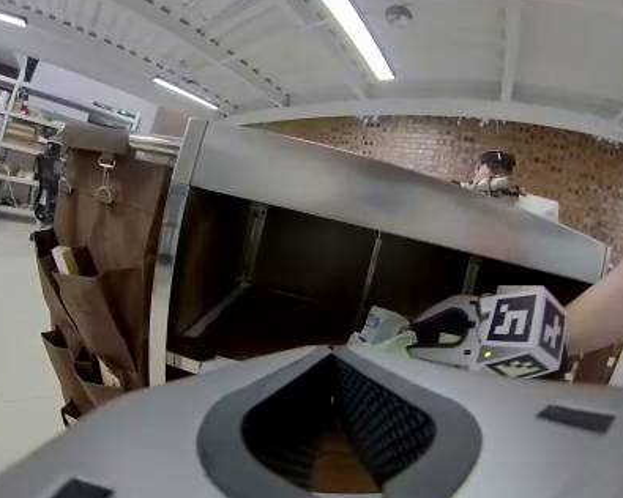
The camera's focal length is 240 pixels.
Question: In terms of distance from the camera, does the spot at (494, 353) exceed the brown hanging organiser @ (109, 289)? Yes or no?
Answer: No

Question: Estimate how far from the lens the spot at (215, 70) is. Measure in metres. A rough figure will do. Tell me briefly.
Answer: The camera is separated from the spot at (215, 70) by 2.65 m.

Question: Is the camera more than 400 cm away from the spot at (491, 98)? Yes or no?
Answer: No

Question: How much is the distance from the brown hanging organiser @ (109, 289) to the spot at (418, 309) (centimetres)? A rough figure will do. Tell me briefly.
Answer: From the brown hanging organiser @ (109, 289) to the spot at (418, 309) it is 73 cm.

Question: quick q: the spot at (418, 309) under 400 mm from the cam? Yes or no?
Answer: No

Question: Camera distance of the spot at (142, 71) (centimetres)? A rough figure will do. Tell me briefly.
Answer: From the viewpoint of this photo, the spot at (142, 71) is 259 cm away.

